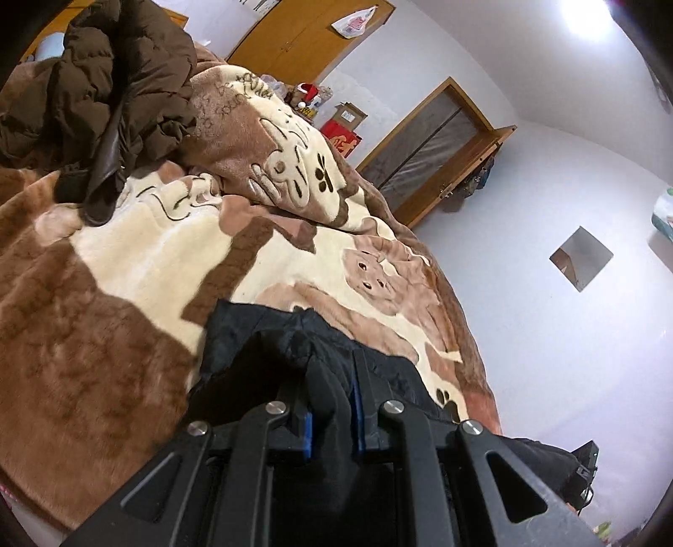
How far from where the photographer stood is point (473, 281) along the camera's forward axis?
1885 mm

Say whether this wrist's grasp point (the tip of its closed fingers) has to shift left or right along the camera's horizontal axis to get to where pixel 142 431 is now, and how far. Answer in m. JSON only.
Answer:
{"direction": "left", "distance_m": 0.198}

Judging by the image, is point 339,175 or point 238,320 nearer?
point 238,320

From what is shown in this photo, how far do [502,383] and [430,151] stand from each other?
2.695 m

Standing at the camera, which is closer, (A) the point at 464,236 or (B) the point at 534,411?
(B) the point at 534,411

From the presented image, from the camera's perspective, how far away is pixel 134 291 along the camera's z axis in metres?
0.278

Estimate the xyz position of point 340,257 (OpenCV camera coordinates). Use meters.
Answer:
(0.022, -0.092, 0.758)

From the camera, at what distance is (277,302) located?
478 mm

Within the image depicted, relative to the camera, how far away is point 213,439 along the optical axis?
0.066m

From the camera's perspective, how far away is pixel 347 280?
2.325ft

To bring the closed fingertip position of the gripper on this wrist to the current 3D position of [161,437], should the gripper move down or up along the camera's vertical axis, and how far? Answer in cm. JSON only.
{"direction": "down", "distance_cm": 12.4}

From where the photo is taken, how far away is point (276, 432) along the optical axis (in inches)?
2.83

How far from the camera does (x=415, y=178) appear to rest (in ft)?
9.742

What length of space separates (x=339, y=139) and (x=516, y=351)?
7.957 feet

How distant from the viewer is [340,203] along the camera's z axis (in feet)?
2.790

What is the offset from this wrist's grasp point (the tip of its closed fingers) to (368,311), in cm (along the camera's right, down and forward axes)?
(9.2, 2.3, 53.9)

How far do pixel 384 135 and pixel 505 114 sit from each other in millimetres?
1598

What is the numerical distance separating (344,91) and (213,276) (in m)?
2.663

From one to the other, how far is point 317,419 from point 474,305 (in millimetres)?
2014

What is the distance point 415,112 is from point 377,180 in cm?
101.5

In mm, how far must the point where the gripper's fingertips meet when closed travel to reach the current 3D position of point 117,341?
282

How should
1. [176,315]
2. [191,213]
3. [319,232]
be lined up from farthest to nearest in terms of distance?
[319,232] > [191,213] > [176,315]

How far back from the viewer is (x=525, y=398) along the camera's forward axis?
3.587ft

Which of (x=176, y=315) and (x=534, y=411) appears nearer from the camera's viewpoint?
(x=176, y=315)

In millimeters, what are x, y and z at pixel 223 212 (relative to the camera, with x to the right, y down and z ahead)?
(-233, -162, 499)

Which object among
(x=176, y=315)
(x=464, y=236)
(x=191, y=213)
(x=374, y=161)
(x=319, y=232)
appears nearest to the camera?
(x=176, y=315)

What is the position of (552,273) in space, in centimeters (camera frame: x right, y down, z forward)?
(146.7, -10.4, 127.1)
